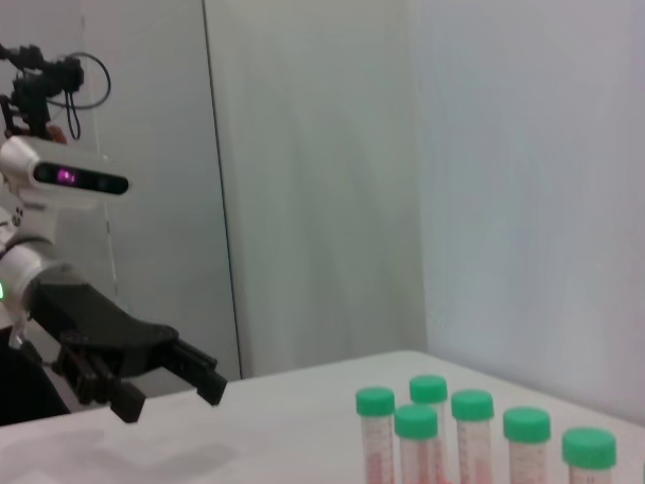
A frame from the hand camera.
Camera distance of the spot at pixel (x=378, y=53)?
117.1 cm

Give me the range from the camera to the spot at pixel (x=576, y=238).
65.0 cm

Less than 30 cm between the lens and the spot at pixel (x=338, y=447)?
nope

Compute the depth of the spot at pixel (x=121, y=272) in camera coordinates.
199.2 cm

